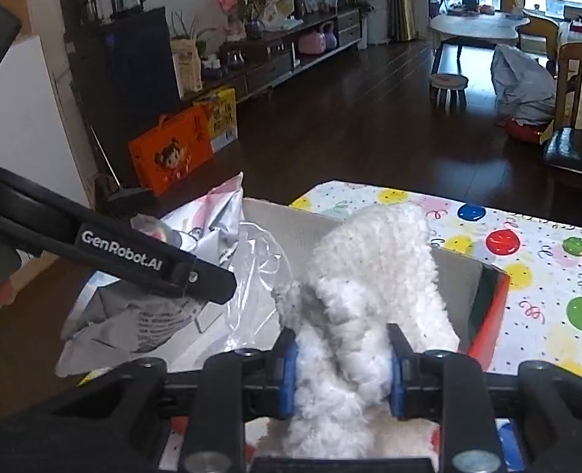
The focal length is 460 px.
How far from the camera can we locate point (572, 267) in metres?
0.450

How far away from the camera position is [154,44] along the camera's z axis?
6.772 ft

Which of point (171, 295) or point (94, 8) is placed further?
point (94, 8)

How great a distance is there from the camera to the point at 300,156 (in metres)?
2.383

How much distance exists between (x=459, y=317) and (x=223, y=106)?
7.677 ft

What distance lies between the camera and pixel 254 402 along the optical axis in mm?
94

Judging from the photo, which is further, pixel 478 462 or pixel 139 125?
pixel 139 125

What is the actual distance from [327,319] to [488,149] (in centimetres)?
241.0

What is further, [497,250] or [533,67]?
[533,67]

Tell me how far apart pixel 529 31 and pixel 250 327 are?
423.2 cm

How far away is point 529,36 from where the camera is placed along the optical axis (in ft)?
11.299

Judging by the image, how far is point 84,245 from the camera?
167 mm

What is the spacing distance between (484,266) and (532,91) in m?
2.148

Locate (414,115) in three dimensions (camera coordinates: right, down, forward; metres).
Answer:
(0.757, -0.759, 2.713)

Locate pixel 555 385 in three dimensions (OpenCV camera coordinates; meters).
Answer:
(0.051, 0.030, 0.075)

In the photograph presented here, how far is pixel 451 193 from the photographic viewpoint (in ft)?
6.324

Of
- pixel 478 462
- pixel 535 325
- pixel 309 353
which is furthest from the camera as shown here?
pixel 535 325

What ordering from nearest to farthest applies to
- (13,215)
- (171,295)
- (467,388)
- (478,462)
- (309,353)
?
1. (478,462)
2. (467,388)
3. (309,353)
4. (13,215)
5. (171,295)

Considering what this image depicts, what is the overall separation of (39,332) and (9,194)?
164.2 centimetres

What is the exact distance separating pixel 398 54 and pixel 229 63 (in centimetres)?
188.7

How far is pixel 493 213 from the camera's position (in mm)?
556

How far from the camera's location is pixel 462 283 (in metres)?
0.348

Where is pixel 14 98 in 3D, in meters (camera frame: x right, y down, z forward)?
(-1.125, -0.536, 1.528)
